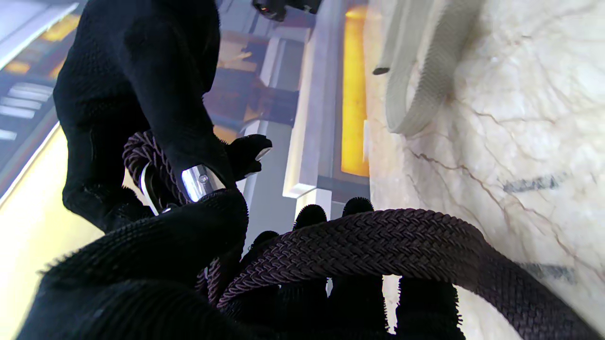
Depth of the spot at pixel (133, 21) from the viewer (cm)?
9.9 centimeters

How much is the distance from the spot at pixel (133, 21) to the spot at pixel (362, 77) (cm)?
67.2 centimeters

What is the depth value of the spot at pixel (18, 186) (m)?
0.434 meters

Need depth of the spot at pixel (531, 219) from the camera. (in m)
0.165 meters

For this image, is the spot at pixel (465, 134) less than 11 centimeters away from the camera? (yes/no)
no

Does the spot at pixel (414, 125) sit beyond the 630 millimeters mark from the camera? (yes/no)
no

